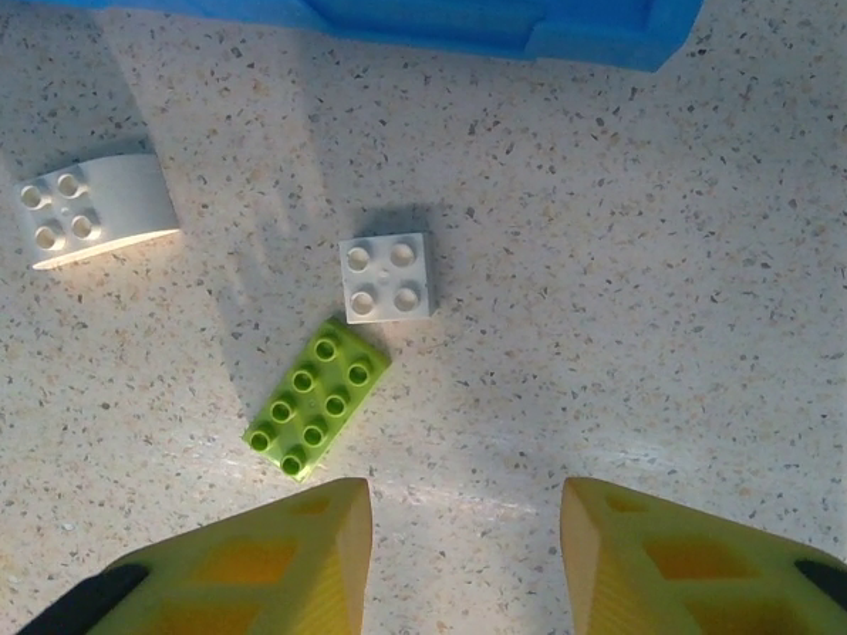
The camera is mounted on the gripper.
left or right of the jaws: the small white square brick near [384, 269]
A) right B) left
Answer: B) left
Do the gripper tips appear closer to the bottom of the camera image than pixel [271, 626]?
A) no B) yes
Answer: A) no
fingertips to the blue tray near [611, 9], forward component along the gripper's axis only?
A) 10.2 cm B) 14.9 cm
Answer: A) 10.2 cm
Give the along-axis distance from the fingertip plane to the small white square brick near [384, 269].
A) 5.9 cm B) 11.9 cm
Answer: B) 11.9 cm
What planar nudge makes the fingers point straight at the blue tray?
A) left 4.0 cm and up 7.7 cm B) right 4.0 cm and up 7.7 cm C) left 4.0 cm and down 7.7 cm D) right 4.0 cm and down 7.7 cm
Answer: B) right 4.0 cm and up 7.7 cm
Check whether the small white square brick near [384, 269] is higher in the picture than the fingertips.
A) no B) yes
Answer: B) yes
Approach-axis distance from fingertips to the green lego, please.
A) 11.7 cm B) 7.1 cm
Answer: A) 11.7 cm
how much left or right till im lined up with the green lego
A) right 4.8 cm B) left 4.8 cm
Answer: B) left 4.8 cm
